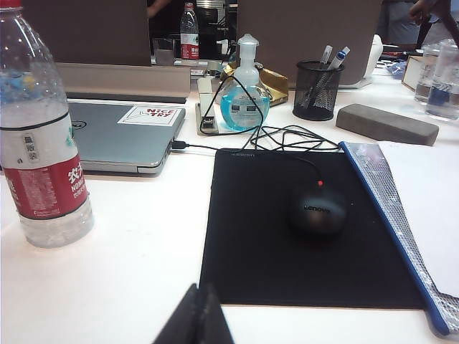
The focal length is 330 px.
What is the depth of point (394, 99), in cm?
78.3
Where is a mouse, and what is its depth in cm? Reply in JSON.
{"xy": [317, 208], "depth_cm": 33.4}
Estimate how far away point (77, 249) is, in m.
0.318
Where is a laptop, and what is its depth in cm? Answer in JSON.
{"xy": [122, 132], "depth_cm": 51.0}
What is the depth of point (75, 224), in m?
0.321
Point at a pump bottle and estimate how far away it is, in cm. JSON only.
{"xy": [245, 100], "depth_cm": 55.5}
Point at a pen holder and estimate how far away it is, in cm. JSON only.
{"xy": [317, 89], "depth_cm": 62.9}
